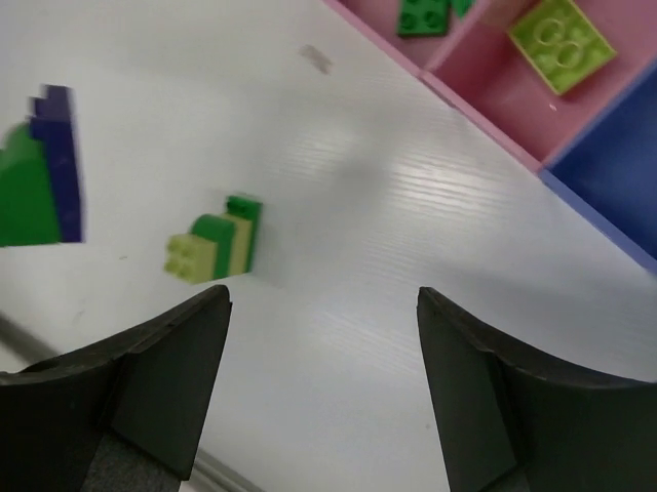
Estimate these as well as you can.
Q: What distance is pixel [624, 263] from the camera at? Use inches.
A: 9 inches
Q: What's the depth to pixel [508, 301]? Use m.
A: 0.26 metres
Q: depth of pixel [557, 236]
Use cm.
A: 24 centimetres
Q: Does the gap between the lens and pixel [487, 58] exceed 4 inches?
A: Yes
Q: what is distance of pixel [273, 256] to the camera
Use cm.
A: 34 centimetres
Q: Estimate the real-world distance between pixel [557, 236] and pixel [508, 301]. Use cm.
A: 5 centimetres
